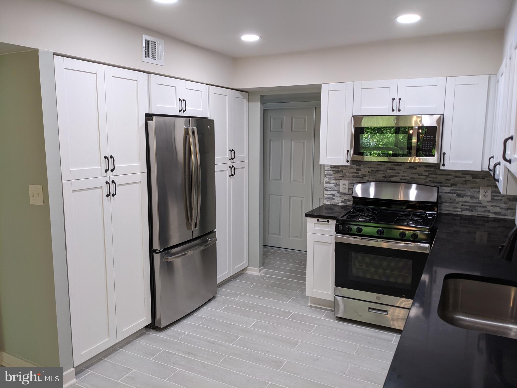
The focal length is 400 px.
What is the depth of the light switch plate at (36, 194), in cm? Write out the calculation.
Endpoints: (35, 184), (36, 205)
True size ≈ 12.7 cm
Size in pixels = sqrt((36 - 35)^2 + (205 - 184)^2) = 21 px
Distance from the camera = focal length * true size / size in pixels = 400 * 12.7 / 21 = 241.9 cm
